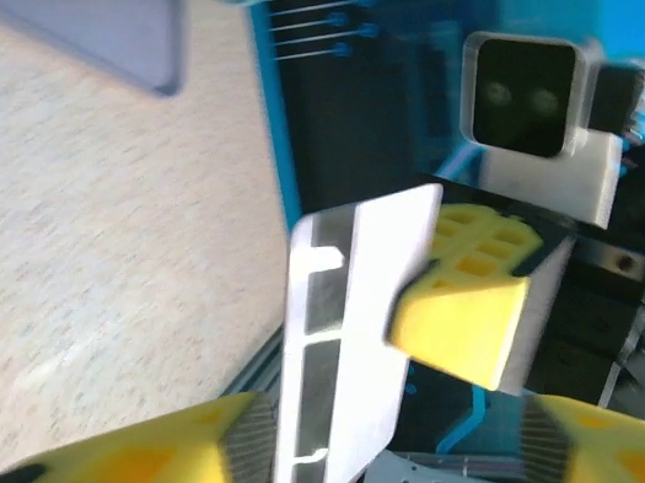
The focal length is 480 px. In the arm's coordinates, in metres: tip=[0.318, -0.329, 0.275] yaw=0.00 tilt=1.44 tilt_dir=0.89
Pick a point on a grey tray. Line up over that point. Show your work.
Grey tray: at (121, 23)
Spot straight below the gripper: (301, 417)
Offset right in the image ≈ 0.120 m (measured parallel to the ground, though from here the point appears left of the landing spot)
Offset up in the image ≈ 0.291 m
Image right, in the arm's axes = (cos(yaw), sin(yaw)) = (cos(0.00), sin(0.00)) = (1.000, 0.000)
Image up, in the arm's axes = (-sin(yaw), cos(yaw)) = (0.000, 1.000)
Move = offset right · image right + offset up · image up = 0.120 · (1.000, 0.000) + 0.291 · (0.000, 1.000) = (0.120, 0.291) m
Goal = tip + move = (0.318, -0.329) + (0.120, 0.291) = (0.438, -0.038) m
Length of the move = √(0.120² + 0.291²) = 0.315 m
Already lined up (within 0.02 m)? 0.315 ≥ 0.02, so no
